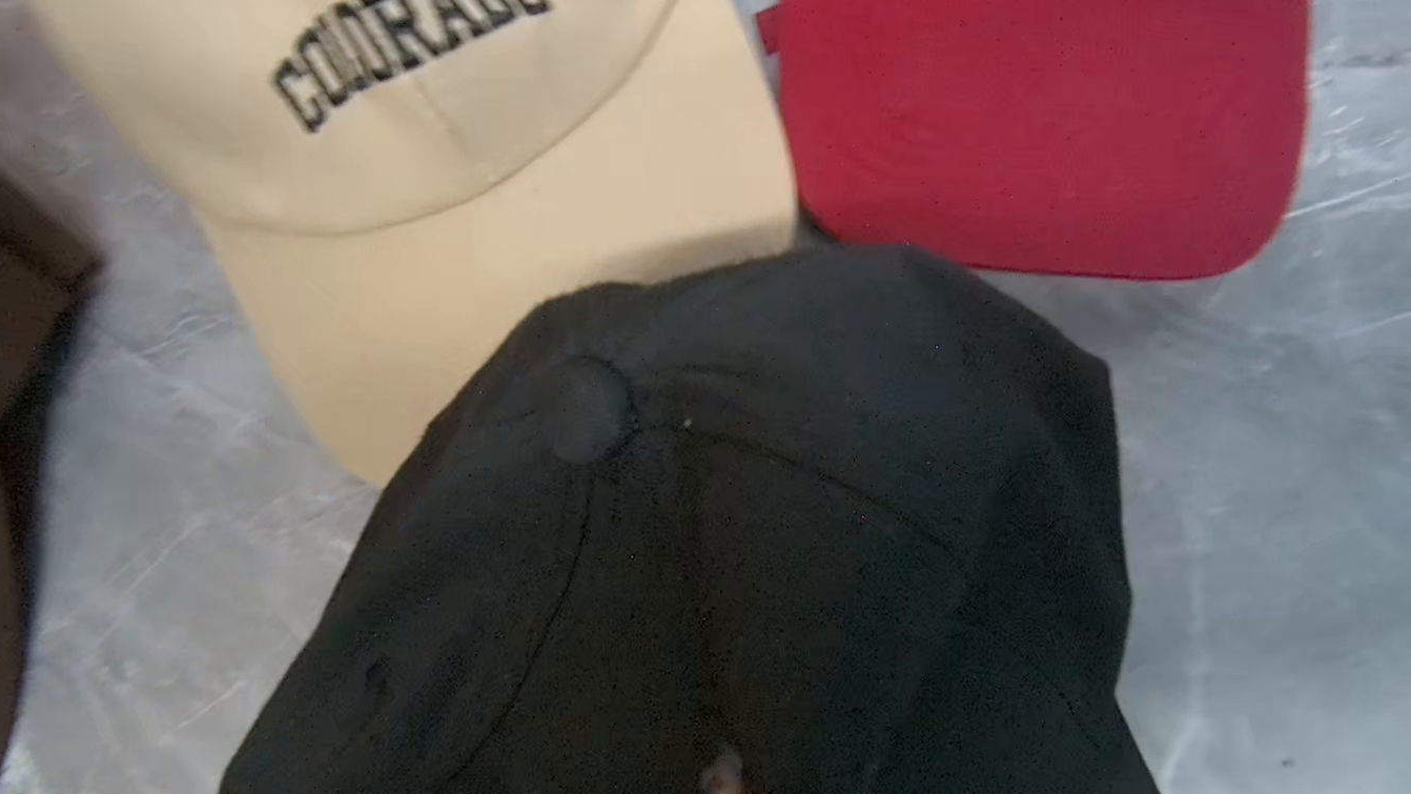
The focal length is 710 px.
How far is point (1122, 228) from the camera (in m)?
0.187
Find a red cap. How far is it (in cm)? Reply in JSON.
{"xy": [1038, 26], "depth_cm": 19.1}
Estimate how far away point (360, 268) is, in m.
0.209
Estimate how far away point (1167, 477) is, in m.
0.204
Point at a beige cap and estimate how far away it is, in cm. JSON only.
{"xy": [422, 53], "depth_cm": 17.5}
